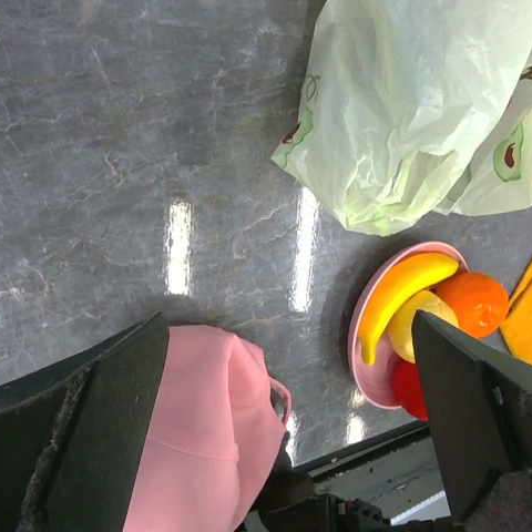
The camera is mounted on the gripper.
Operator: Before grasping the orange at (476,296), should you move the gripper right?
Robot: Yep.
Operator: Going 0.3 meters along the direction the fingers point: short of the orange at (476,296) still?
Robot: Nope.
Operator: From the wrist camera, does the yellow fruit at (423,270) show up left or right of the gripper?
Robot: right
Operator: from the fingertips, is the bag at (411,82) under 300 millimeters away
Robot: Yep.
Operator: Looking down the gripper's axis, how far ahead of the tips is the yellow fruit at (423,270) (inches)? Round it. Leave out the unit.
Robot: 8
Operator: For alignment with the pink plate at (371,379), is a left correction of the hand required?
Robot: Nope.
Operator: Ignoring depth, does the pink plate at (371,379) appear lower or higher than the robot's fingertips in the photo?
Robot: Lower.
